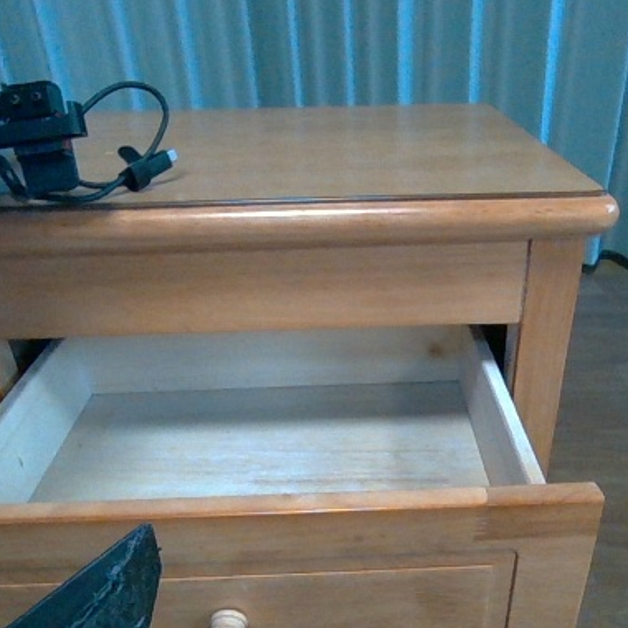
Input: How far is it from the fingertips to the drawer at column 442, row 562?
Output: 236 mm
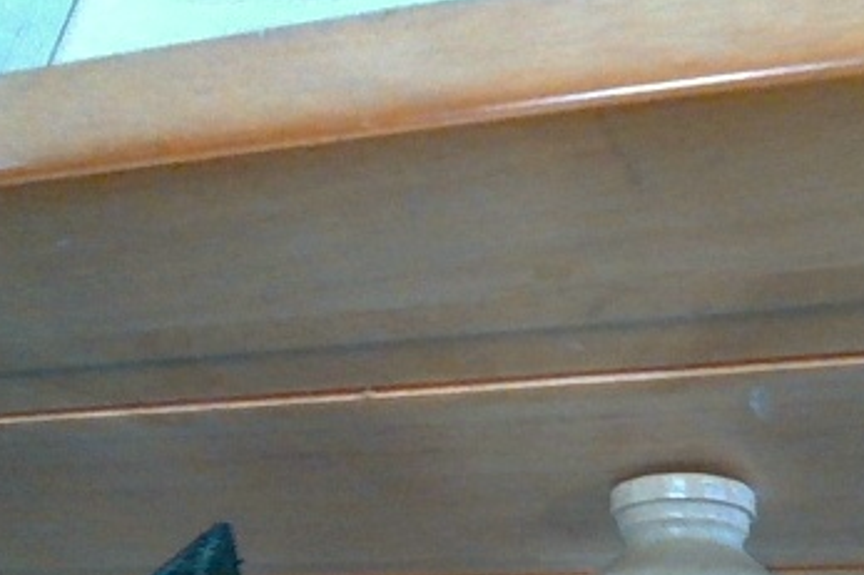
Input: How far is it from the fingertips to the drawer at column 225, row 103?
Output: 55 mm
